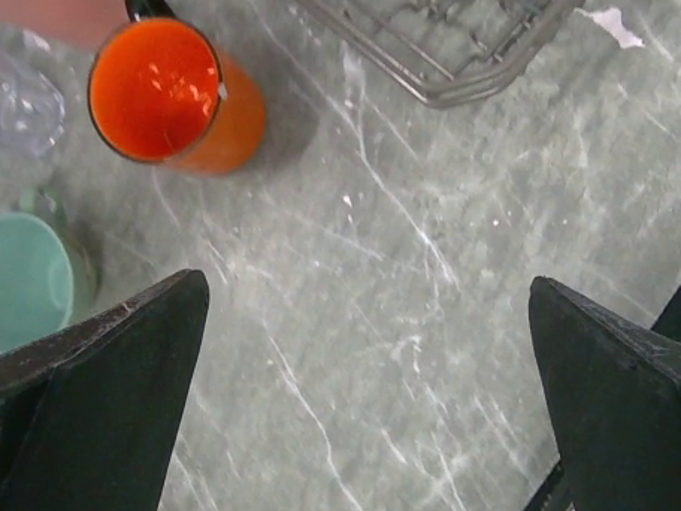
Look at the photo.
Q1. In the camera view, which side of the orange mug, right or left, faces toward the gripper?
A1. right

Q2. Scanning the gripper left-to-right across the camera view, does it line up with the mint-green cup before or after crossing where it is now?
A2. before

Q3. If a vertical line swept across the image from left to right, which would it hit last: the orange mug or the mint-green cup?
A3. the orange mug

